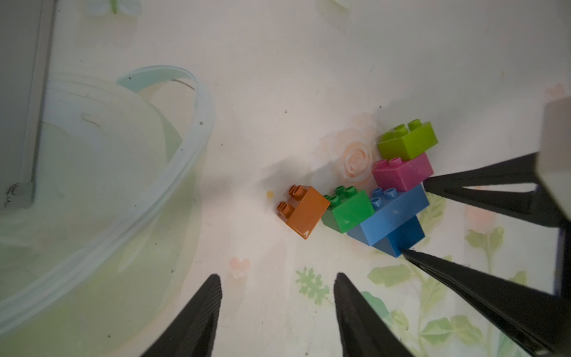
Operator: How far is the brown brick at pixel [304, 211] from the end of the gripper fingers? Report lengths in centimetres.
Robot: 6.4 cm
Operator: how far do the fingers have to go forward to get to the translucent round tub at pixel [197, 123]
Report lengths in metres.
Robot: 0.105 m
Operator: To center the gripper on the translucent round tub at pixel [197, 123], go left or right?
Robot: left
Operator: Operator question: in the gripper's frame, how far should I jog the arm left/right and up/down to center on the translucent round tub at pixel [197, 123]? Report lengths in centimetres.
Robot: left: 6.8 cm; up: 4.7 cm
